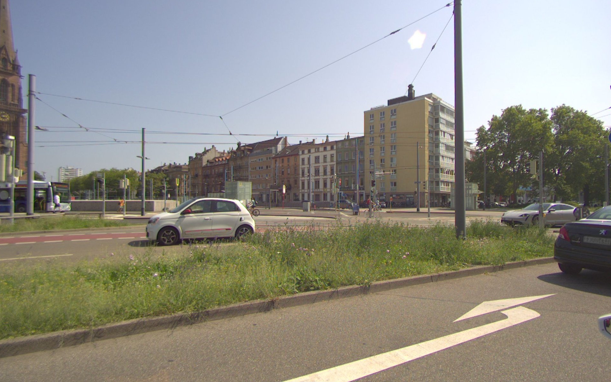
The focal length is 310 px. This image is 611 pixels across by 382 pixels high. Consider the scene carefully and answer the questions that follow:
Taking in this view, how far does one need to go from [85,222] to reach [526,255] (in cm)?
1668

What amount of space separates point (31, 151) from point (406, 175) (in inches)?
2572

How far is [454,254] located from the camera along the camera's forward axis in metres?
6.64

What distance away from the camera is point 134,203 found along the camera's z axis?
39.2m

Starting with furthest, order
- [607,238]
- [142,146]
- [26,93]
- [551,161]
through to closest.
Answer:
[551,161], [142,146], [26,93], [607,238]

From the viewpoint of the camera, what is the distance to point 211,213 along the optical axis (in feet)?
35.1

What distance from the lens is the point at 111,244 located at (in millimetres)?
9601

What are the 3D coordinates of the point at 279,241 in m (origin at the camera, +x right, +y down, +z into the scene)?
(-0.63, 1.16, 7.51)

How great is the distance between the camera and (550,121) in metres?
67.1

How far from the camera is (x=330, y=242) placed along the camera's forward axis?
288 inches

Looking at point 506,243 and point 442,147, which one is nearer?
point 506,243

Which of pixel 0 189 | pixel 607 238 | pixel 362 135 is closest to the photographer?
pixel 607 238

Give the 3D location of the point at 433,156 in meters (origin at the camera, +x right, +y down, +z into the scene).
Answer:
(28.75, -7.35, 70.63)

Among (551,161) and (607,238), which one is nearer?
(607,238)

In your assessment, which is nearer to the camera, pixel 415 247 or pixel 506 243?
pixel 415 247

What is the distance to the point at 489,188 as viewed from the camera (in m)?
60.1

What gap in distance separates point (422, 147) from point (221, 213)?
6391 centimetres

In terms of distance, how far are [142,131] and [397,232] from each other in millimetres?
25100

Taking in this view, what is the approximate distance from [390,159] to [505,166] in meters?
27.0

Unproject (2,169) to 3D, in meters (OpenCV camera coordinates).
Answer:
(-16.30, -1.11, 17.06)

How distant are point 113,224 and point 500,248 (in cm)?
1542

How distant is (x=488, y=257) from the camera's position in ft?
21.8

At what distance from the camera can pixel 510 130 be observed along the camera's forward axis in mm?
62685
